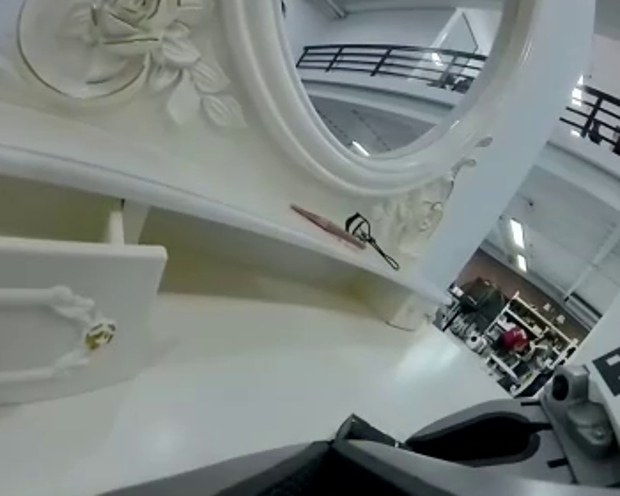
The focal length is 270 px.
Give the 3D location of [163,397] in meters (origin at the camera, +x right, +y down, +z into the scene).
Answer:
(-0.080, 0.075, 0.118)

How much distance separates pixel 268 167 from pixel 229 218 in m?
0.152

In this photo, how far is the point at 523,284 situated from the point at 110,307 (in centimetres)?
554.4

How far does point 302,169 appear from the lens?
31.9 centimetres

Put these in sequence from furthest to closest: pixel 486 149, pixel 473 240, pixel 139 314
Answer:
pixel 473 240
pixel 486 149
pixel 139 314

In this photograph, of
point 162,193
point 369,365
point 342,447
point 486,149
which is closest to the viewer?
point 342,447

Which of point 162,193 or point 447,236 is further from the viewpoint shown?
point 447,236

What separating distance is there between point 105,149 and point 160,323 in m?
0.122

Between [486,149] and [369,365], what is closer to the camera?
[369,365]

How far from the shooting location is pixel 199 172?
0.255 meters

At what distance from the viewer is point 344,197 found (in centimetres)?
37.3

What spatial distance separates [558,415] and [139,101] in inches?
15.26

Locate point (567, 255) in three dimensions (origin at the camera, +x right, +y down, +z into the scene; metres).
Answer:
(4.282, -0.114, 3.411)

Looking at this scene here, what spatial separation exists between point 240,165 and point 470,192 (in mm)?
548

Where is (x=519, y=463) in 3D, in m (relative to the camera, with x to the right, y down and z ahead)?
(0.117, 0.113, 0.090)

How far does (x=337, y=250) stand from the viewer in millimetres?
252

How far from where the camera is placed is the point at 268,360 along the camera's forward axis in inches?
7.57

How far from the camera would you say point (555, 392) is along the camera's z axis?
0.116 metres

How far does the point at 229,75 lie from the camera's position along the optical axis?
23.3 cm

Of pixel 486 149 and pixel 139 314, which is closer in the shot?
pixel 139 314

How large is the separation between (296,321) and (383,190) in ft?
0.799

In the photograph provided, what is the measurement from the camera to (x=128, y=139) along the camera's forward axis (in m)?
0.210

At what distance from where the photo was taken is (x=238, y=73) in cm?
23.2
